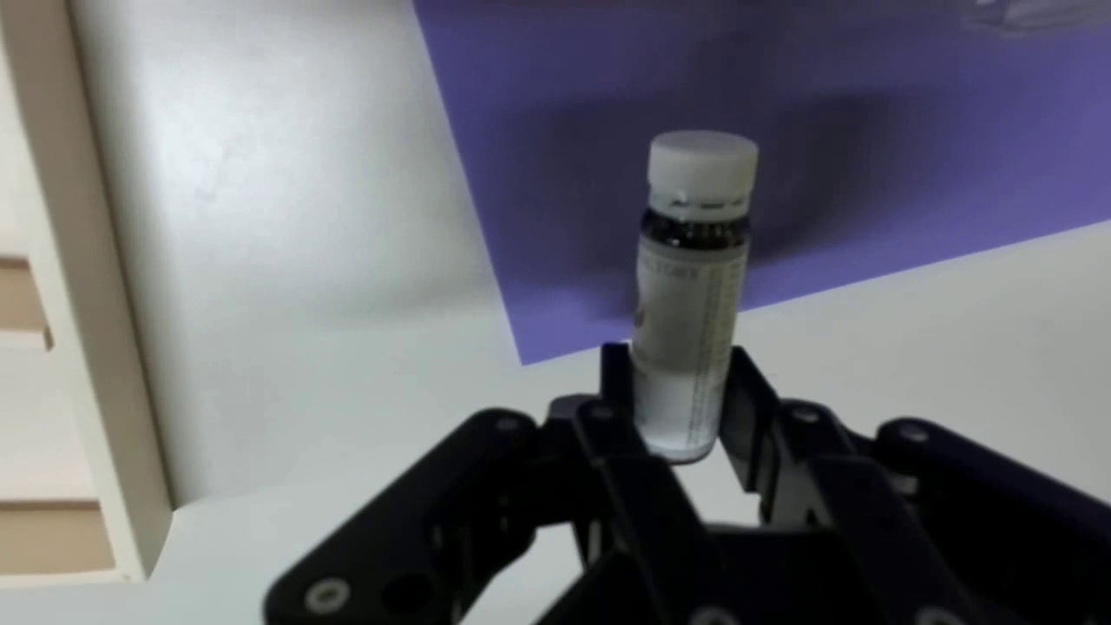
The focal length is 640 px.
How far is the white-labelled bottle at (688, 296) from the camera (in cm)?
14.9
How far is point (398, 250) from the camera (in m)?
0.187
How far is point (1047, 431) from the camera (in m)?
0.287
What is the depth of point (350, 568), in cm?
8.5
